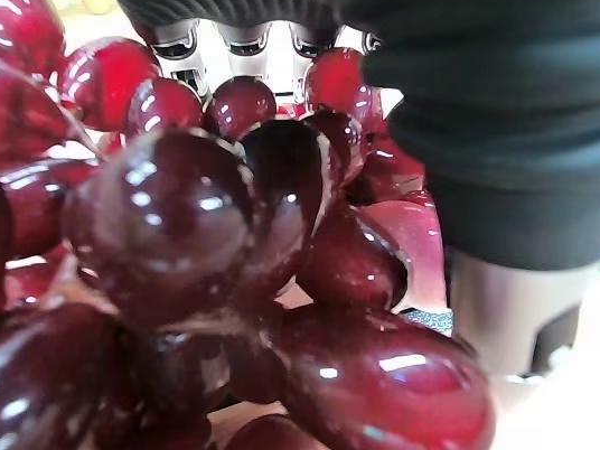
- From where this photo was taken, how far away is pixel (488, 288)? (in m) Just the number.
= 0.069
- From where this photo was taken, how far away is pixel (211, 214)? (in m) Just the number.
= 0.060
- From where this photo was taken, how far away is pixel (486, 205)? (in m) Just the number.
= 0.061
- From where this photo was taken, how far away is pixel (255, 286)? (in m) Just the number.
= 0.072
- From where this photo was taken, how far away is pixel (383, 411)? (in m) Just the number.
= 0.063
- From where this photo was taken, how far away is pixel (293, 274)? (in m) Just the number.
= 0.079
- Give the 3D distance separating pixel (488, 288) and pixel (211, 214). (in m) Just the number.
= 0.055
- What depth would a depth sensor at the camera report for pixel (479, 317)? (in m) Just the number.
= 0.073
